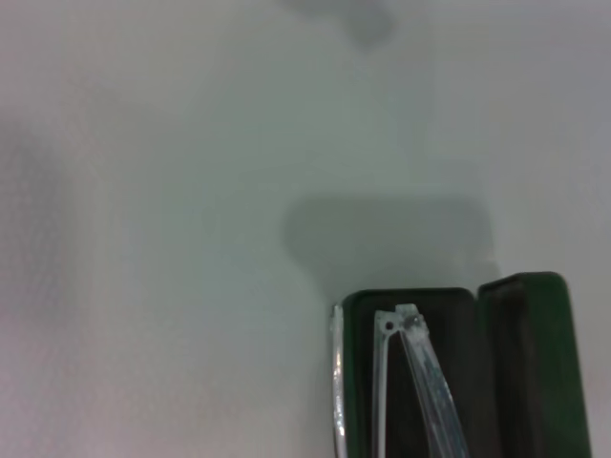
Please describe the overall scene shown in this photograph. A dark green case with a black interior lies open on a pale grey surface, partly cut off by the bottom edge of the photograph. Slender, silvery pieces that meet at one end are visible inside it. Most of the remaining view is empty surface with soft shadows.
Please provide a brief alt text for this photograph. Open dark green case on a pale surface
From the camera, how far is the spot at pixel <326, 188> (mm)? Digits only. 278
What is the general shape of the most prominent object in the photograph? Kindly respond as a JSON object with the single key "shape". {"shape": "rectangular with rounded corners"}
